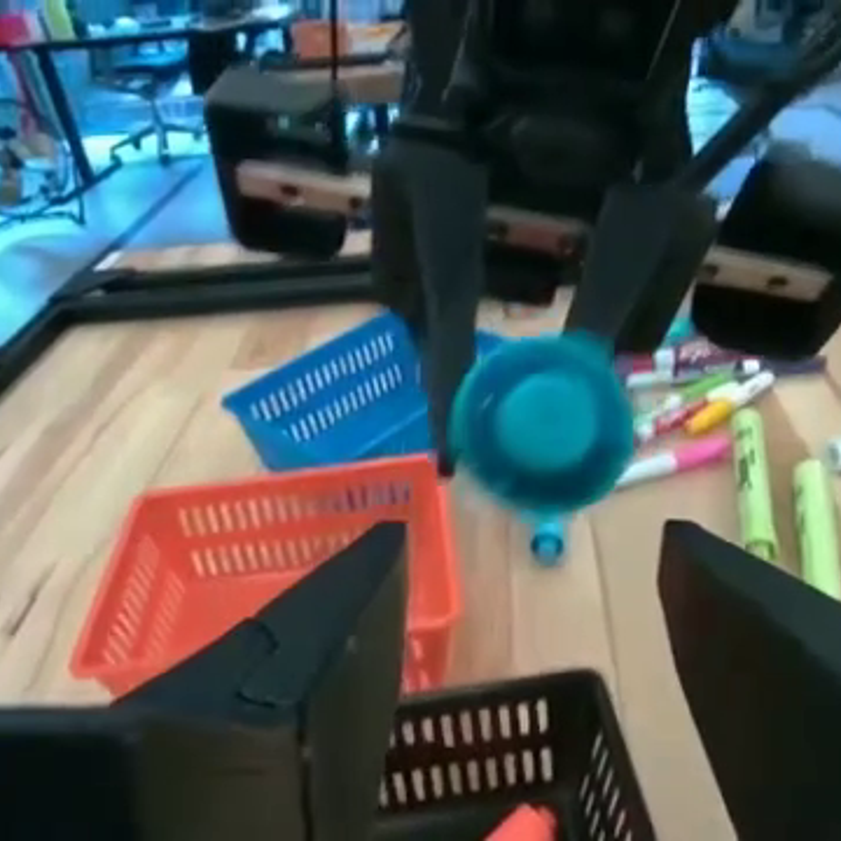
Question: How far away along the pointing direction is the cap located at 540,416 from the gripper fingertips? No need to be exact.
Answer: around 26 millimetres

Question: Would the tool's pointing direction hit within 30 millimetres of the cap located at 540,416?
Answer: yes

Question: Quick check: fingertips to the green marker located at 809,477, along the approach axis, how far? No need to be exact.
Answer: around 270 millimetres

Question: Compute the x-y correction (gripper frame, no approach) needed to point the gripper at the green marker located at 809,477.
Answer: right by 168 millimetres, down by 105 millimetres

